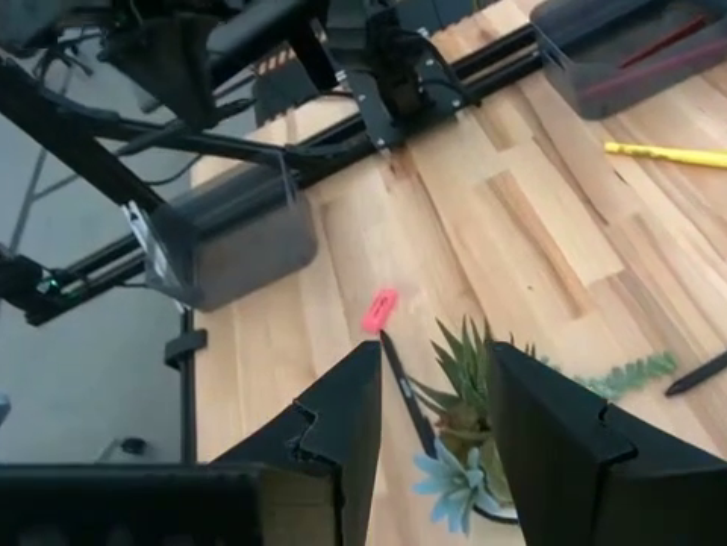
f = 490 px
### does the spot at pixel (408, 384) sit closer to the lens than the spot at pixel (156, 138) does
Yes

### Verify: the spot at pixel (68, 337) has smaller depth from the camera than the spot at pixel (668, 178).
No

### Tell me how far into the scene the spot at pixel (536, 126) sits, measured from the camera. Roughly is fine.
57 centimetres

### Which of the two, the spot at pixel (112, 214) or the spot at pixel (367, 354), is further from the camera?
The spot at pixel (112, 214)

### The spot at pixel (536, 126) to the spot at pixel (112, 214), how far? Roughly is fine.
245 centimetres

